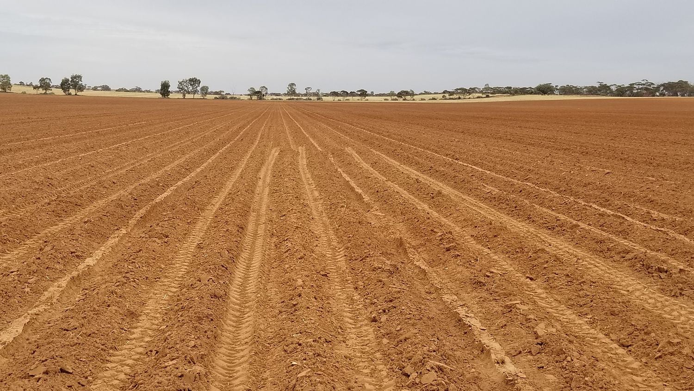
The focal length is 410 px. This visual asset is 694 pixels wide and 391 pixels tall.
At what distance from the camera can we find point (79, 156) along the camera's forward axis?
1426cm

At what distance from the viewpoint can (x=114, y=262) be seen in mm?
6148

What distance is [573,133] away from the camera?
2316 cm

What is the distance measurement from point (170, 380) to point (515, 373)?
3.13 meters

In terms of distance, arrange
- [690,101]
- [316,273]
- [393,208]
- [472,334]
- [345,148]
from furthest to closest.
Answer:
[690,101] → [345,148] → [393,208] → [316,273] → [472,334]

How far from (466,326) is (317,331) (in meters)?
1.69

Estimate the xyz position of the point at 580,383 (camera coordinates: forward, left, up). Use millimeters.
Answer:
(3676, -2113, -1698)

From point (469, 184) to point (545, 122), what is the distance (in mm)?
23554

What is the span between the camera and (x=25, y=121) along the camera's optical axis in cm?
2638

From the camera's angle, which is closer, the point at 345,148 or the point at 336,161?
the point at 336,161

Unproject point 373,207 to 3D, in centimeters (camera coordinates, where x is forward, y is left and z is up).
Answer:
(952, -61, -28)

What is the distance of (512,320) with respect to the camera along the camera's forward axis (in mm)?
4727

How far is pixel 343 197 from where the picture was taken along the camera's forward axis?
10.3 m

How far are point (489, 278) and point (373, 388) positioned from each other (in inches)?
115

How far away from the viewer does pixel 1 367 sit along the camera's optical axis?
3738mm

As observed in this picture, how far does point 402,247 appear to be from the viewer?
23.0ft

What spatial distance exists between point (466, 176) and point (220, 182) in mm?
7324

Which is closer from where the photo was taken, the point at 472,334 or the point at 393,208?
the point at 472,334

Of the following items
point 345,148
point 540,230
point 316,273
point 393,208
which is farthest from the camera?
point 345,148

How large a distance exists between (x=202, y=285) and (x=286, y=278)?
1.12m

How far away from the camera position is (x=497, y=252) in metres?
6.89

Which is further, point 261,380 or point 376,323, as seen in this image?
point 376,323

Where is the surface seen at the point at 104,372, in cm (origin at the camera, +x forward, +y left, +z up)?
(372, 222, -162)
